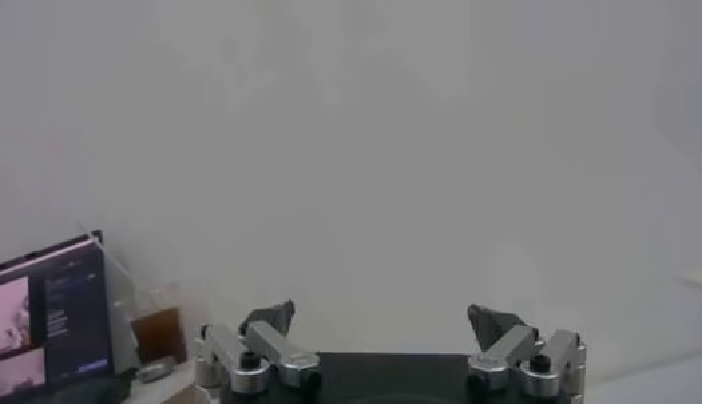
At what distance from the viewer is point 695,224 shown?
0.597m

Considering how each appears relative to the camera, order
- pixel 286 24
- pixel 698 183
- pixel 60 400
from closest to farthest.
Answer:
pixel 60 400, pixel 698 183, pixel 286 24

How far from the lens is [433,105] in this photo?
2.235ft

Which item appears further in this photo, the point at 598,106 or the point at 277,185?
the point at 277,185

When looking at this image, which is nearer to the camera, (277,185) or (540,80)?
(540,80)

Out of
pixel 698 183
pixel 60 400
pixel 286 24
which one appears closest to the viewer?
pixel 60 400

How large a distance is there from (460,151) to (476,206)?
87 millimetres

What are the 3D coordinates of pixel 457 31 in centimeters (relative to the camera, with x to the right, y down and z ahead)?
(16.4, -26.1, 67.4)

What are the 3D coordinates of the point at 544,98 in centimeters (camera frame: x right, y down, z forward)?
(28.8, -15.3, 64.6)

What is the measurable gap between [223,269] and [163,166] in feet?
0.700

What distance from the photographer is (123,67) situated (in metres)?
0.807

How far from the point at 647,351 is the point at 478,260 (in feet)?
0.868

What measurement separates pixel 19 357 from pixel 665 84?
1.150 metres

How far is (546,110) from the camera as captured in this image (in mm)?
645

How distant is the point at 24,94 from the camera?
0.856 metres

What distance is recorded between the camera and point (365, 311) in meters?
0.700

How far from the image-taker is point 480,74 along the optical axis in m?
0.666

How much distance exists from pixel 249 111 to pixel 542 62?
47.0 cm

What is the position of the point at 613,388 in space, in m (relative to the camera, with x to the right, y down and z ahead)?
(0.338, 0.240, 0.550)

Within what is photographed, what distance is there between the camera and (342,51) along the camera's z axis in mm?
714

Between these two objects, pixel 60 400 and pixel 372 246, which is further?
pixel 372 246

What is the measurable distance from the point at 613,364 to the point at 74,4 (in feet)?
3.557

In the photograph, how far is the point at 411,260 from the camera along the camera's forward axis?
68.5 cm
